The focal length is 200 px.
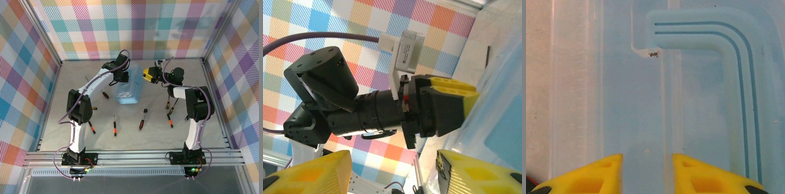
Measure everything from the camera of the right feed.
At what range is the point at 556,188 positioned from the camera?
6.3cm

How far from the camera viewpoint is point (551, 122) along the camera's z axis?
0.21m

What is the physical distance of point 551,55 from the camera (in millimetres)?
211

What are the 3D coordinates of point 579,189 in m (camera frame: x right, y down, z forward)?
(-0.028, 0.033, 0.071)

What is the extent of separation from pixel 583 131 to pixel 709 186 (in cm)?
16.6

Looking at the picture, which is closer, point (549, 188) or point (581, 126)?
point (549, 188)

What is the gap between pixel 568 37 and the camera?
21.2cm

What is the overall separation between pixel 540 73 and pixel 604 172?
180mm

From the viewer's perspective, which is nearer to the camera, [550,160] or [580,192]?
[580,192]

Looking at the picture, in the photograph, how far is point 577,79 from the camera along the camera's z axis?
0.21 metres

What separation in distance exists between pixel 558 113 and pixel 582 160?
5.7 cm

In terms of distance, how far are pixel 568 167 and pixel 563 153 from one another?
0.01 meters

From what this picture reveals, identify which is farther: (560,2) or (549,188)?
(560,2)

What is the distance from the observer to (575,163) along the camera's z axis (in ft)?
0.69

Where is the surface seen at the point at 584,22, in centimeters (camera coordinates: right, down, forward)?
(-7.8, -8.2, 21.3)

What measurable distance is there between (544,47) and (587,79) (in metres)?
0.06

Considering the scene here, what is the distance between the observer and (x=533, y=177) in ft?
0.68

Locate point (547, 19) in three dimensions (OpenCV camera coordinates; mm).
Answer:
(-119, -86, 212)

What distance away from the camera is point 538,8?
0.693 feet

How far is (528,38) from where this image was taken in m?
0.21

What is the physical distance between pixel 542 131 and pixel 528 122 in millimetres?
19
